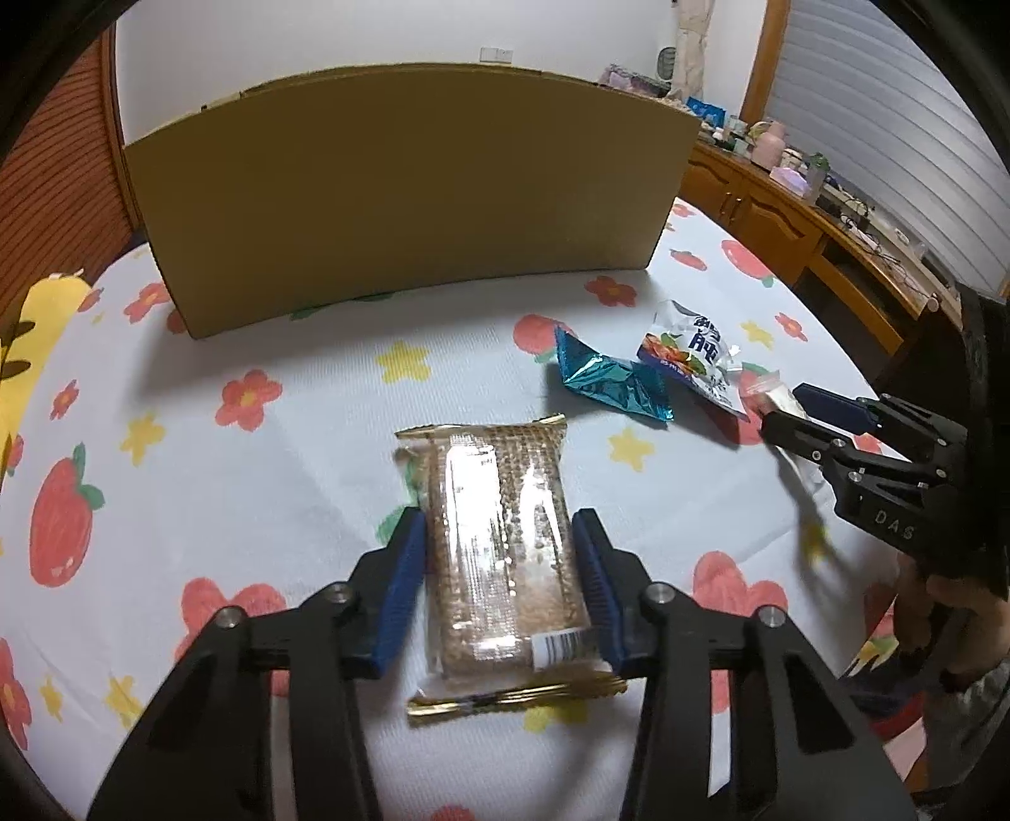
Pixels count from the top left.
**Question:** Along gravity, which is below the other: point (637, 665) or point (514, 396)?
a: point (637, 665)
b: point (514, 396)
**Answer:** b: point (514, 396)

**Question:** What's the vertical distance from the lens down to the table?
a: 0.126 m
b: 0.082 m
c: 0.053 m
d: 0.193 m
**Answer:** a: 0.126 m

